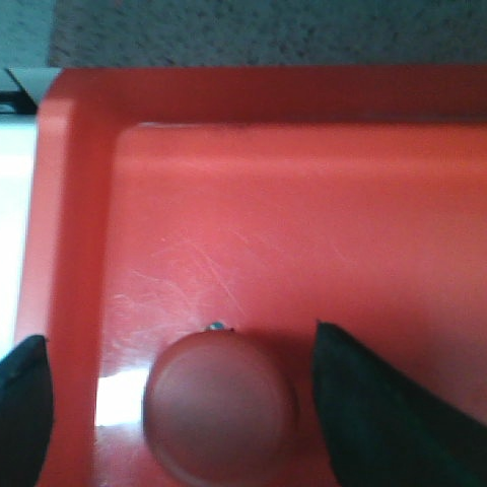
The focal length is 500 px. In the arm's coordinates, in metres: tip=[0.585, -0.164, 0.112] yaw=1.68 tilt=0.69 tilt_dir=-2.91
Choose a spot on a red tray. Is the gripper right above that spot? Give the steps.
Red tray: pixel (264, 202)
Going straight down, the gripper lands at: (192, 370)
Gap right in the image ≈ 0.026 m
Gap up in the image ≈ 0.070 m
Image right, in the arm's axes = (cos(yaw), sin(yaw)) = (cos(1.68), sin(1.68)) = (-0.109, 0.994)
Image up, in the arm's axes = (-sin(yaw), cos(yaw)) = (-0.994, -0.109)
Move = gap right × image right + gap up × image up = 0.026 × (-0.109, 0.994) + 0.070 × (-0.994, -0.109) = (-0.072, 0.018) m
New position = tip + move = (0.585, -0.164) + (-0.072, 0.018) = (0.513, -0.146) m
Distance to move = √((-0.072)² + 0.018²) = 0.074 m
Lined up (within 0.02 m)? 0.074 ≥ 0.02, so no
